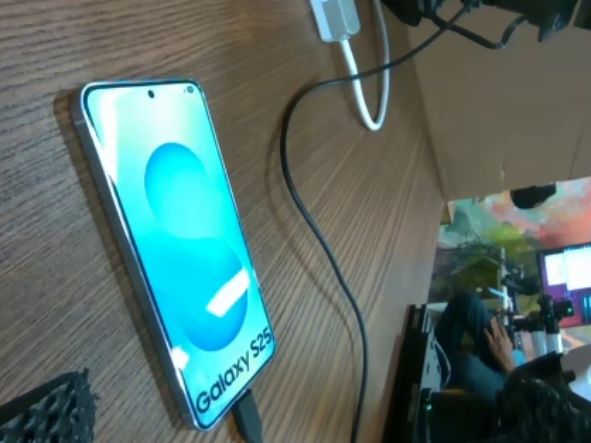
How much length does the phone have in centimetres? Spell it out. Fourteen centimetres
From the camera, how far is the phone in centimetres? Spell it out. Eighteen centimetres
